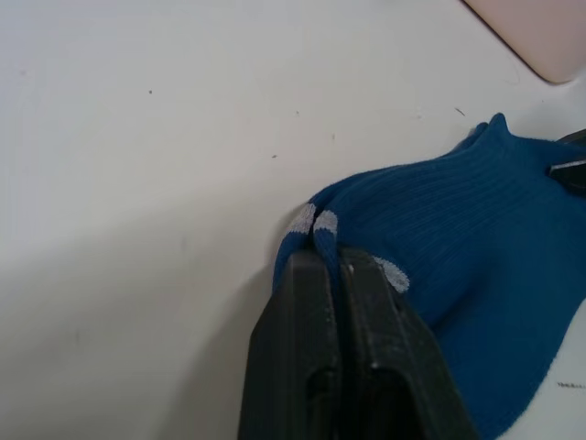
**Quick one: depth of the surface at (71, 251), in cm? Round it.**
8

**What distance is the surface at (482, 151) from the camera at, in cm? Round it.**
16

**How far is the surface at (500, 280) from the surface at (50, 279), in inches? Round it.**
5

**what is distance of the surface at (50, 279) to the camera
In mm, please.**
75

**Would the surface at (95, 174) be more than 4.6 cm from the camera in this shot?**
Yes

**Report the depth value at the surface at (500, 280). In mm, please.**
116

